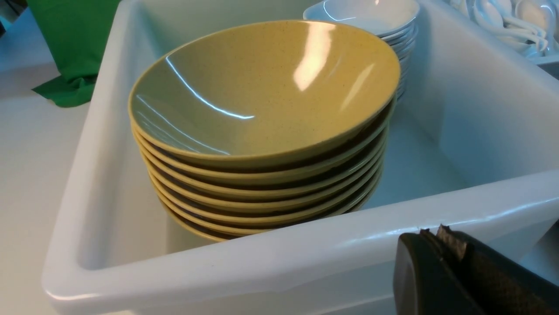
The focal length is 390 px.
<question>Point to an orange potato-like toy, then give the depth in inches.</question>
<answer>not found</answer>
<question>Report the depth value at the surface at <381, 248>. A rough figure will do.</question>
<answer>8 inches</answer>
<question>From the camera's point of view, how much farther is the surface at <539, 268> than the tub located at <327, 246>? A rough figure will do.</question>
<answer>6 inches</answer>
